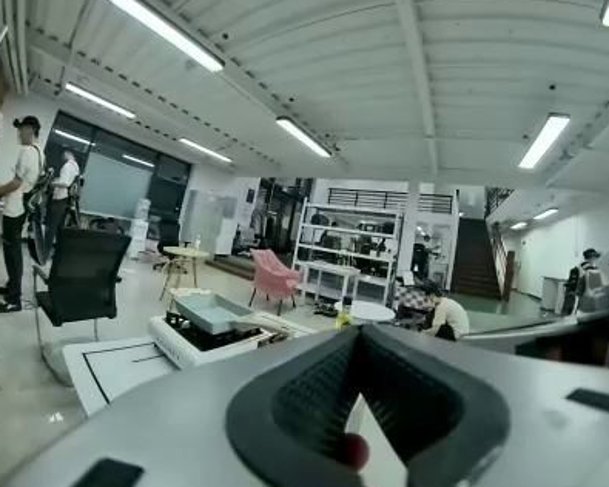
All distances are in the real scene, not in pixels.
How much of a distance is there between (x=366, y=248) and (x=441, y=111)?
103.40 inches

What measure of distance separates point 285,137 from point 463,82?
3.059 m

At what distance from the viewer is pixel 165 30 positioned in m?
1.314

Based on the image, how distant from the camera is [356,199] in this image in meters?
4.940

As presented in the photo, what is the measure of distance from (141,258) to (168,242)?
1.007m

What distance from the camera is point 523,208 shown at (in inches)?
144.04

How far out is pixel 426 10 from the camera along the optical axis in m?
1.012

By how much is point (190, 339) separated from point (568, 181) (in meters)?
5.275

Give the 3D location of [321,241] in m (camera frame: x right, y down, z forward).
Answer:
(0.331, -0.042, 4.639)

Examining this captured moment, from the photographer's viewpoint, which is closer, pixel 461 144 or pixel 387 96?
pixel 387 96

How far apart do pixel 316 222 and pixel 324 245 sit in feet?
1.611

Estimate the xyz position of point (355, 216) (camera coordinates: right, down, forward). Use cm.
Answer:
(97.2, -51.5, 438.5)

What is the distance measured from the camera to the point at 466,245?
14.201ft

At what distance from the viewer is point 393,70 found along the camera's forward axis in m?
1.750

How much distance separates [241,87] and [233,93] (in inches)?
26.57

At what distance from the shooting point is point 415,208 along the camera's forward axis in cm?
402.5

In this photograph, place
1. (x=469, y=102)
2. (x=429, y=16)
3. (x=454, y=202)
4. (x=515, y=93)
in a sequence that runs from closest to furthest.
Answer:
(x=429, y=16) → (x=515, y=93) → (x=469, y=102) → (x=454, y=202)

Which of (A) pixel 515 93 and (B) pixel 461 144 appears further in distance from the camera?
(B) pixel 461 144

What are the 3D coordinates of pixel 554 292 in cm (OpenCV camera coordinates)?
(515.5, 125.6, 322.4)

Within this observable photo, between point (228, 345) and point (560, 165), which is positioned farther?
point (560, 165)

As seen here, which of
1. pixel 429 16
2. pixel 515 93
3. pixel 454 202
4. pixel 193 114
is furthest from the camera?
pixel 454 202

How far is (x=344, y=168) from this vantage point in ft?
15.225

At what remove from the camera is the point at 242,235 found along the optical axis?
18.545ft
